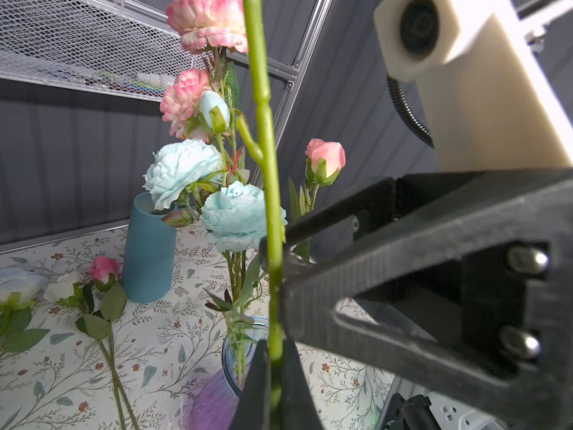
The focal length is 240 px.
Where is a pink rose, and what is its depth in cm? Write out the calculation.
Pixel: (183, 94)
Opposite edges: (171, 125), (196, 69)
Apparent size = √((196 - 171)² + (125 - 69)²) = 61 px
Physical size ≈ 5.4 cm
Distance from the camera = focal length × physical size / apparent size = 240 × 5.4 / 61 = 21.2 cm
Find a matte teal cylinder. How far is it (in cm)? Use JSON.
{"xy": [150, 242], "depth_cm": 42.9}
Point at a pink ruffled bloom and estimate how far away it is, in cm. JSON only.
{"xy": [107, 266], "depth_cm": 48.6}
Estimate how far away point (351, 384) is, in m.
0.546
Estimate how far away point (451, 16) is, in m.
0.080
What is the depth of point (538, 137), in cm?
7.4
